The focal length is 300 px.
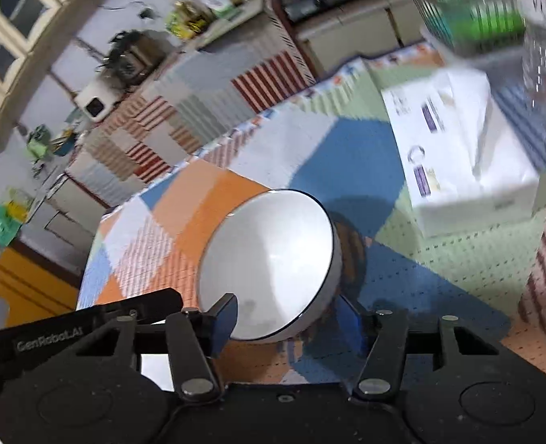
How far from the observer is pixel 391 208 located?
0.23 meters

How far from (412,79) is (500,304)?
260mm

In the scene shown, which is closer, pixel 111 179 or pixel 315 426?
pixel 315 426

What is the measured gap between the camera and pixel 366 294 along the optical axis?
0.20 meters

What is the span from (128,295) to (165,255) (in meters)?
0.09

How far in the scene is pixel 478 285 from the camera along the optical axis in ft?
0.52

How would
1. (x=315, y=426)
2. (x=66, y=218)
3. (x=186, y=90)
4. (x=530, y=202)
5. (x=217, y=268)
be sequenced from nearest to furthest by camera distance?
(x=315, y=426), (x=530, y=202), (x=217, y=268), (x=186, y=90), (x=66, y=218)

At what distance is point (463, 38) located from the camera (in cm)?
18.8

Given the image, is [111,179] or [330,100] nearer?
[330,100]

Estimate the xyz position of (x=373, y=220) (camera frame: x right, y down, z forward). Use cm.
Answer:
(8.0, -0.2, 23.1)

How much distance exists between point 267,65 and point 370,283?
103.9 centimetres

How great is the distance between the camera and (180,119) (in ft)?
3.94

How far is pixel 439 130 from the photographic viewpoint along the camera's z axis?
0.556 ft

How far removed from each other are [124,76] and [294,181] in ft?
4.45

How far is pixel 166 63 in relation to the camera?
3.906 ft

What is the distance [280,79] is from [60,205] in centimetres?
156.6

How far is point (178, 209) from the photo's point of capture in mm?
412

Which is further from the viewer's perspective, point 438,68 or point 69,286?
point 69,286

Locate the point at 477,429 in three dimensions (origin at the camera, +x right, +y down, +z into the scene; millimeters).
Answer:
(37, 38, 35)

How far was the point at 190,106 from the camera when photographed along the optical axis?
1.15 m

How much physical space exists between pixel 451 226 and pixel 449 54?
17.3 centimetres

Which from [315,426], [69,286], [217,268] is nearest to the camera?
[315,426]

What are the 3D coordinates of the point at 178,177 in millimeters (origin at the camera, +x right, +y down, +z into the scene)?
(-152, -71, 465)
